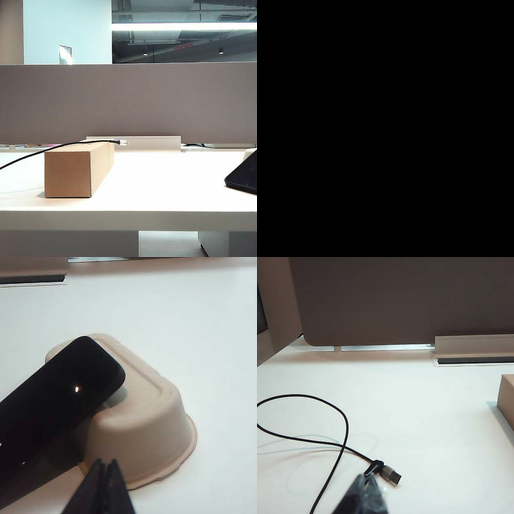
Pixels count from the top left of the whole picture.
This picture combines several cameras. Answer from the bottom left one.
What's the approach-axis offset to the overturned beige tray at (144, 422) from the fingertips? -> around 10.6 cm
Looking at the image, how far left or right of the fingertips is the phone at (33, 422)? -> left by 7.3 cm
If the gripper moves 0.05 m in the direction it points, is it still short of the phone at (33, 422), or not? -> yes
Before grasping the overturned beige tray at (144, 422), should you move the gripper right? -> yes
